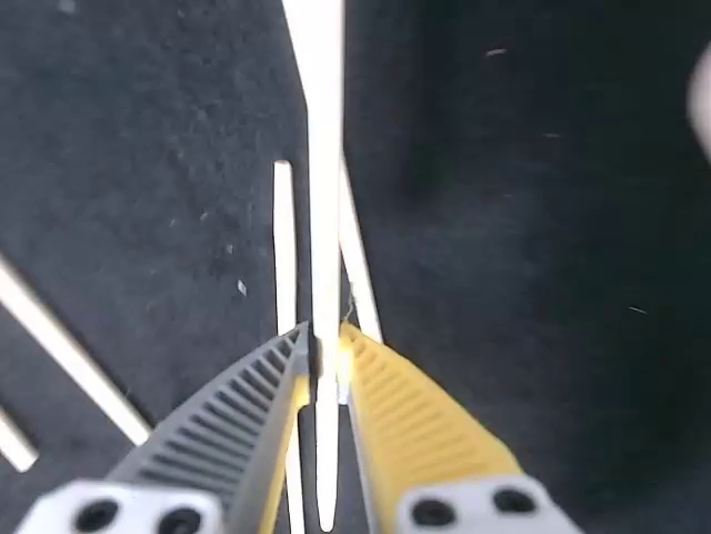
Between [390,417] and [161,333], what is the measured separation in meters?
0.097

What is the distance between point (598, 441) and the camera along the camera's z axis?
0.657 feet

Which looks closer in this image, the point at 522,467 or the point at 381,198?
the point at 381,198

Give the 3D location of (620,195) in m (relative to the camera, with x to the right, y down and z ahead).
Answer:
(0.078, -0.018, 0.144)

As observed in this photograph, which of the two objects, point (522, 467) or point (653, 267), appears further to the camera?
point (522, 467)

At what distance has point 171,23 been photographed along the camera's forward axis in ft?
0.380

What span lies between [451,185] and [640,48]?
0.054 meters

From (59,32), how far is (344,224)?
0.272 ft

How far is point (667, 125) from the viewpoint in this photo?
133mm

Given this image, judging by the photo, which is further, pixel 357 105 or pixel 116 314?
pixel 116 314

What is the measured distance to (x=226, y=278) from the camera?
15.5 cm

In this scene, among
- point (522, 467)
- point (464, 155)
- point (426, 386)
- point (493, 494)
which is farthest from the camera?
point (522, 467)

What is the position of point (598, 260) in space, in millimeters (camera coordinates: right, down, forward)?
(78, 0, 156)

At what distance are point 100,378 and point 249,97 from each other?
0.363 feet

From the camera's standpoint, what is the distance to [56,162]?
13.4 cm

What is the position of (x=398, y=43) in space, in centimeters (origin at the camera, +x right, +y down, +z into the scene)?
(1.3, -5.1, 12.0)

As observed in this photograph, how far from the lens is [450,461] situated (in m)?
0.086

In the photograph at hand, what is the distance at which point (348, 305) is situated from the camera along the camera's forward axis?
159mm

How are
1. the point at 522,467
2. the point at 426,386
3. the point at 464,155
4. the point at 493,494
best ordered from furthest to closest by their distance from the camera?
1. the point at 522,467
2. the point at 464,155
3. the point at 426,386
4. the point at 493,494

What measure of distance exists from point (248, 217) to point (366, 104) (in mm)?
46

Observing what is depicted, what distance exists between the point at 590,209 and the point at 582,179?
0.011 m

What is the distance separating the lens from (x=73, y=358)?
168 millimetres

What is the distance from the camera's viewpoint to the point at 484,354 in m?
0.175
